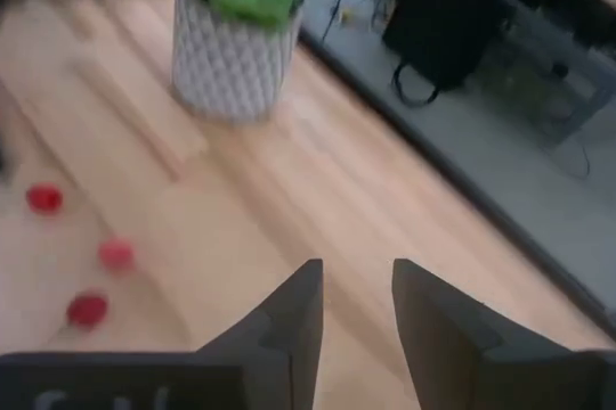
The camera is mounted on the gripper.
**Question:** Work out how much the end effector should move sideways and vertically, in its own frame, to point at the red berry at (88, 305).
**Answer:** Move the gripper 7.3 inches left and 4.2 inches down.

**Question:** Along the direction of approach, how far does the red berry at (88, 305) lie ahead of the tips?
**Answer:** Close to 5.1 inches.

